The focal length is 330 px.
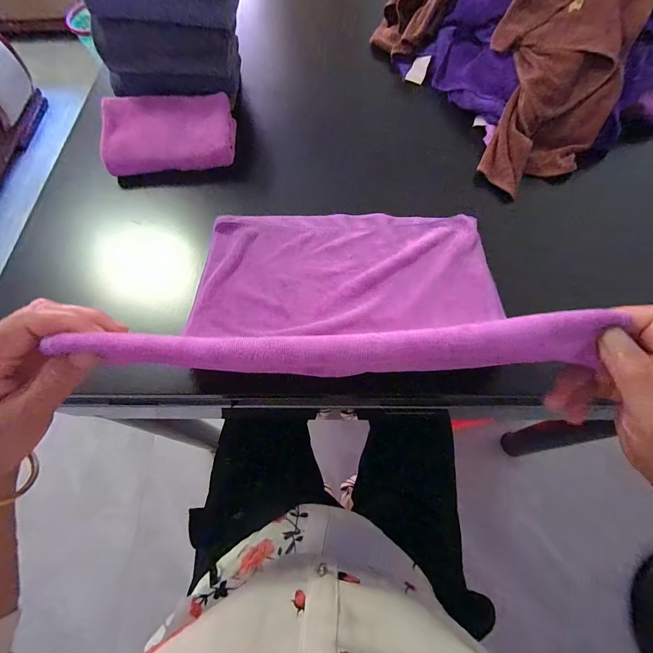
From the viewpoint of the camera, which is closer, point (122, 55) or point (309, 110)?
point (122, 55)

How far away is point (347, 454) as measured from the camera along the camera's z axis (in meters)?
1.030

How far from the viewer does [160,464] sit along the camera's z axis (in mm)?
1062

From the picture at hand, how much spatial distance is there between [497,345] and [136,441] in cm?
118.0

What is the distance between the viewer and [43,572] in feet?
2.845

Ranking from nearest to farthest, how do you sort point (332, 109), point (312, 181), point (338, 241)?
point (338, 241) → point (332, 109) → point (312, 181)

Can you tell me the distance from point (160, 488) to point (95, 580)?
0.812 ft

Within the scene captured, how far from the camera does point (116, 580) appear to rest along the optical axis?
0.890 metres

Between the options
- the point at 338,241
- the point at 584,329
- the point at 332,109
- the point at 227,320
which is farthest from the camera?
the point at 332,109

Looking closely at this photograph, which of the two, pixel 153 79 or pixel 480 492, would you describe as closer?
pixel 153 79

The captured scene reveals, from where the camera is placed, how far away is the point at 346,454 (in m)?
1.030

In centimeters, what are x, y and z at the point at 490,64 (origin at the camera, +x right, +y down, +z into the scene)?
(24.2, -38.6, 49.3)

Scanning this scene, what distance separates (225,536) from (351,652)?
0.922 ft

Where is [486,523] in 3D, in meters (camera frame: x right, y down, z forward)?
(0.467, 0.575, 0.978)

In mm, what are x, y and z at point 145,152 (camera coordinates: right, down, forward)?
(-240, -231, 443)

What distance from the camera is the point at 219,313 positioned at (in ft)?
1.227

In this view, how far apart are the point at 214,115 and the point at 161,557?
3.608 feet

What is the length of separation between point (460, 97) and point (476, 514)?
1067 mm

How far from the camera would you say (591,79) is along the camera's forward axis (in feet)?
1.431

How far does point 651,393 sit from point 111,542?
4.016 ft

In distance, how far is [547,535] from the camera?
0.854m

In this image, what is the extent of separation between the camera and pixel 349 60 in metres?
2.059

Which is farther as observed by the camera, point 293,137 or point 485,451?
point 293,137
